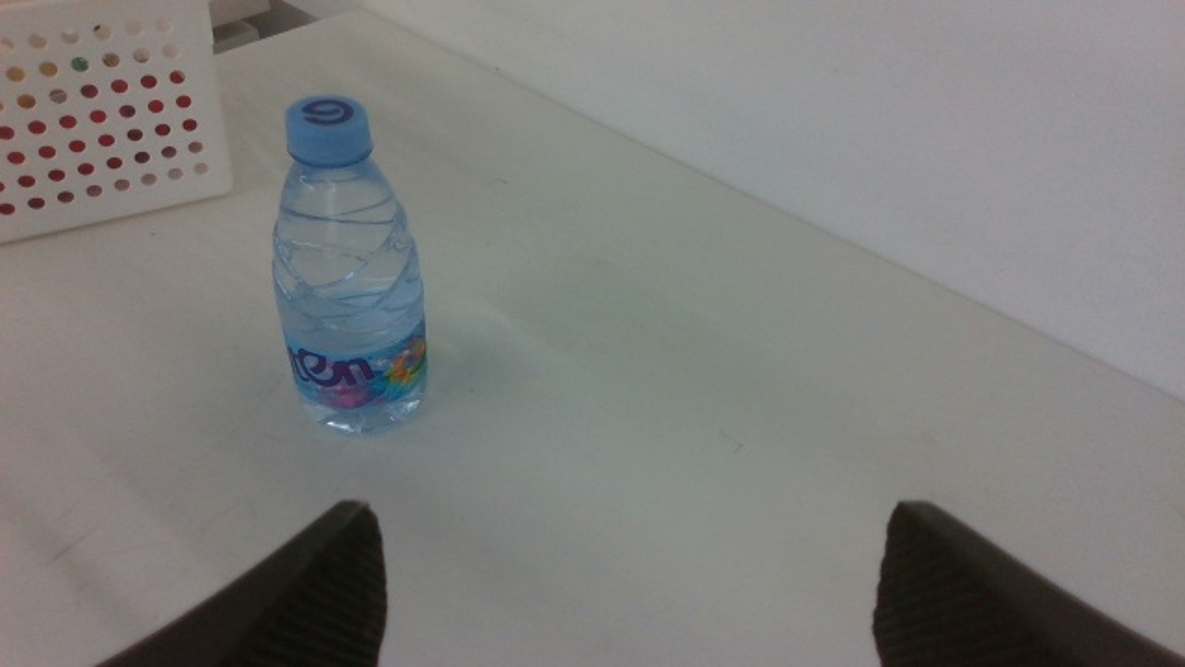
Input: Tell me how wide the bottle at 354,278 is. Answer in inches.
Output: 2.4
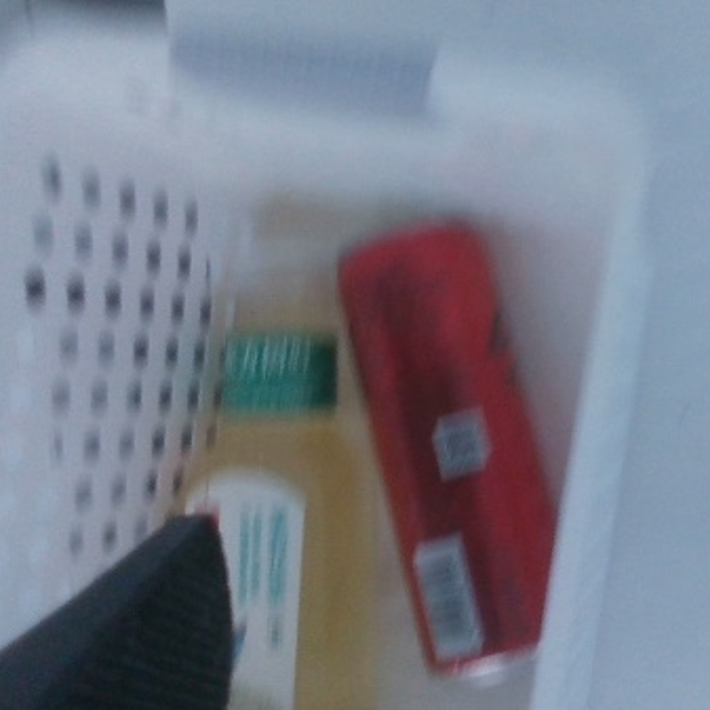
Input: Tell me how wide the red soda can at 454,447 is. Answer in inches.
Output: 2.1
